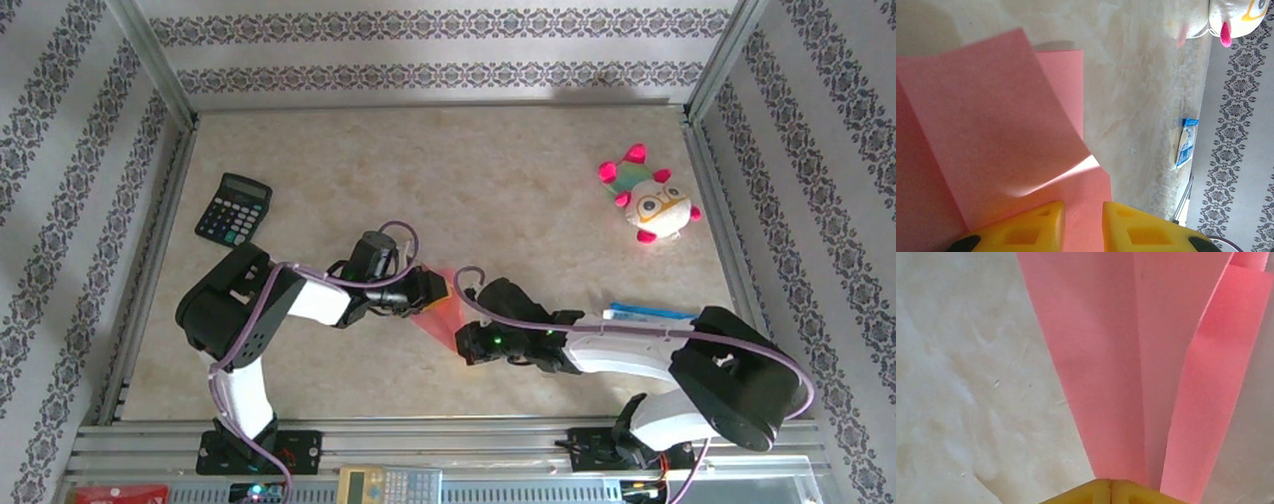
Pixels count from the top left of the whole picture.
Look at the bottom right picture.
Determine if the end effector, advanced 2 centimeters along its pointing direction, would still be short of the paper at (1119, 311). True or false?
true
